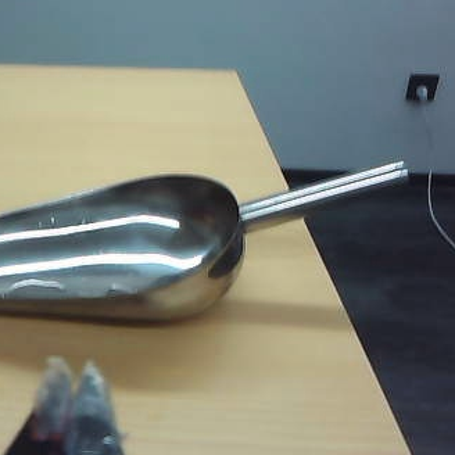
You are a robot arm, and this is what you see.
| the steel scoop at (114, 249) depth along approach from the jaw tips (centimeters) | 23.7 |
